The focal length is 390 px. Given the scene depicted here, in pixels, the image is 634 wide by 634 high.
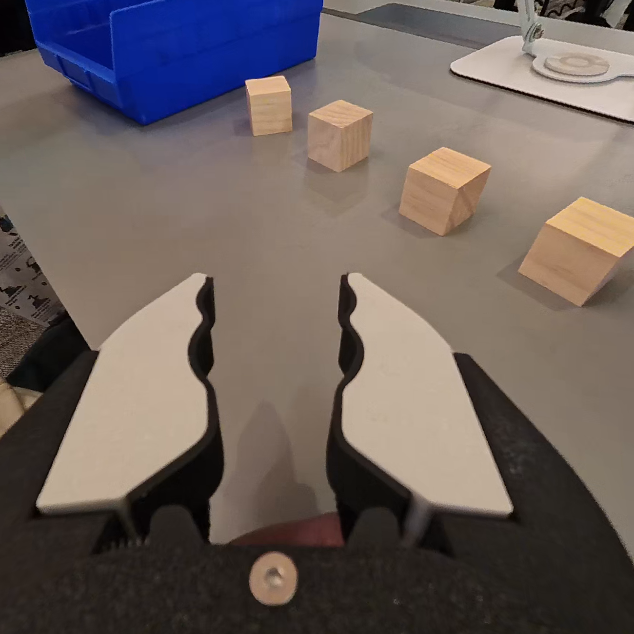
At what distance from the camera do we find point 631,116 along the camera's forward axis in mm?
390

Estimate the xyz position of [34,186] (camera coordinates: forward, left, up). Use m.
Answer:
(0.321, 0.252, 0.117)

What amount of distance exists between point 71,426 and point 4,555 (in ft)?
0.073

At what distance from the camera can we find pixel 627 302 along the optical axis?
0.248 meters

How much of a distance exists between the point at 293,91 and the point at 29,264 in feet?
1.938

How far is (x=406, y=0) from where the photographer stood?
2.281 ft

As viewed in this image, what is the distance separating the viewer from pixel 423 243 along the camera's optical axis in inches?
11.04

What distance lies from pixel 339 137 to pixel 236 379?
0.215m

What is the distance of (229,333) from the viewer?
227 mm

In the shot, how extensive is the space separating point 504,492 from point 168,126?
44.4 centimetres

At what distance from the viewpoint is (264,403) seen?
19.9 cm

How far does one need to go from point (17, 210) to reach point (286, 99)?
10.04 inches

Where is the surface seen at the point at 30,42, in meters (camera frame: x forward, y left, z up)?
(0.705, 0.567, 0.544)

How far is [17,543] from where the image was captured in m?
0.053

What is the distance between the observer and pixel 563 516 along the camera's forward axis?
0.065 meters

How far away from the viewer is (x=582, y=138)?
0.373 metres

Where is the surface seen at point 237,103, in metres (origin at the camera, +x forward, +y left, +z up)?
(0.429, 0.092, 0.242)

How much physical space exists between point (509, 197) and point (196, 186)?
0.818 feet
